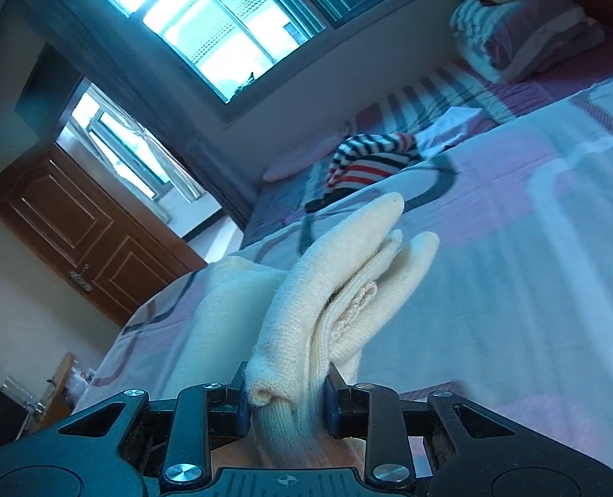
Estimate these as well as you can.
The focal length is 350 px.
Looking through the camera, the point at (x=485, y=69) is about 113.4 cm away.
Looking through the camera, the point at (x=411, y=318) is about 29.9 cm away.
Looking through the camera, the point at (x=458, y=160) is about 42.0 cm away.
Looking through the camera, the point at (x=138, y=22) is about 168.4 cm away.
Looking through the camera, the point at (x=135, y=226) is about 258.8 cm away.
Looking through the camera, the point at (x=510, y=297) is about 24.3 cm away.
